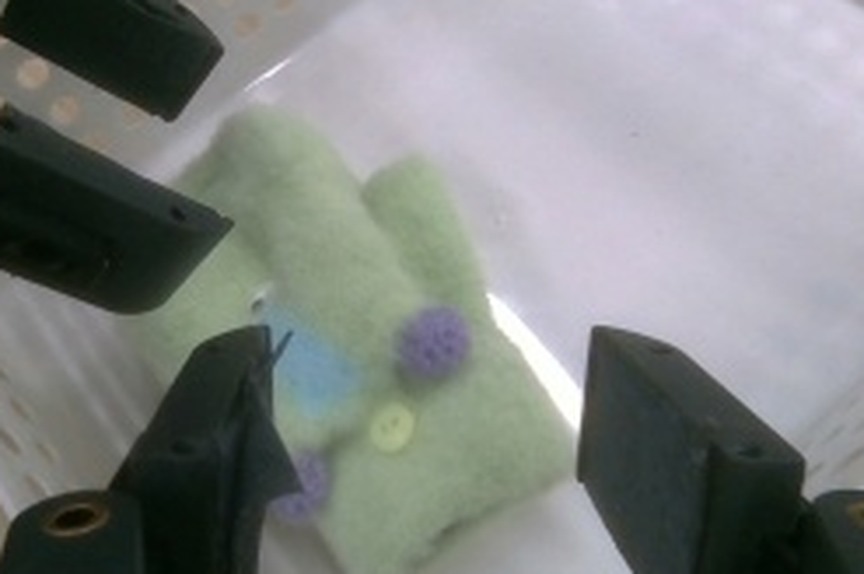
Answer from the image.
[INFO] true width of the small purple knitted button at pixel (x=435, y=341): 1.6 centimeters
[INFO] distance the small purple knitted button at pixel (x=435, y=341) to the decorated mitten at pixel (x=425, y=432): 2.0 centimeters
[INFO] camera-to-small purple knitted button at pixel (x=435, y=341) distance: 16.0 centimeters
